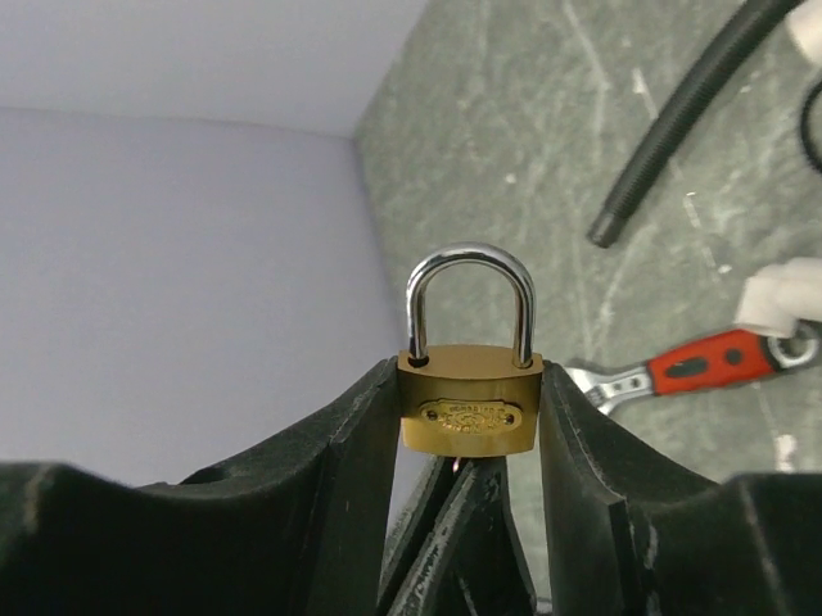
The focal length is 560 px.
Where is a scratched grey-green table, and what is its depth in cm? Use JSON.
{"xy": [552, 154], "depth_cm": 52.8}
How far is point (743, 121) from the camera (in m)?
0.375
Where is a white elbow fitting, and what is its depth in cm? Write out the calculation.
Pixel: (799, 293)
Edge pixels: (796, 257), (796, 327)
Size in the image = 327 − 257 = 70 px
Real size ≈ 4.4 cm
Distance from the camera = focal length × real size / size in the image = 560 × 4.4 / 70 = 35.2 cm
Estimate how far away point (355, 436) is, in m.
0.093
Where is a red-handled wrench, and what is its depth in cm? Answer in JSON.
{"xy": [694, 365], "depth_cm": 40.7}
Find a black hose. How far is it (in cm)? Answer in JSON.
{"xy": [682, 122], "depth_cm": 39.8}
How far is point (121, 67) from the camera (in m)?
0.661
